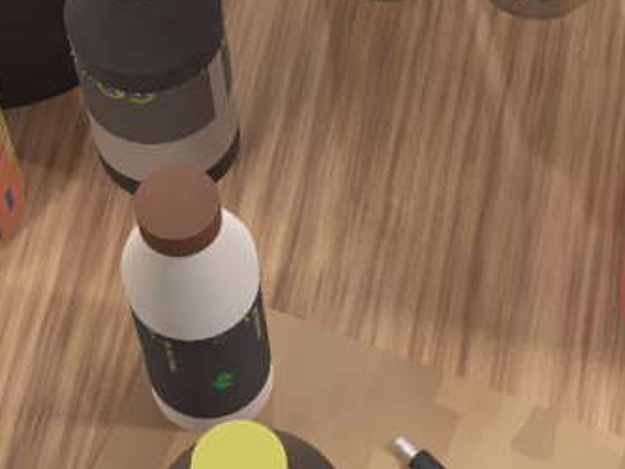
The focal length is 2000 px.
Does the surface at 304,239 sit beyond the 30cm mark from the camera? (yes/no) Yes.
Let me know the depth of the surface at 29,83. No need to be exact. 88cm.
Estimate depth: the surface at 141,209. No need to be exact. 69cm.
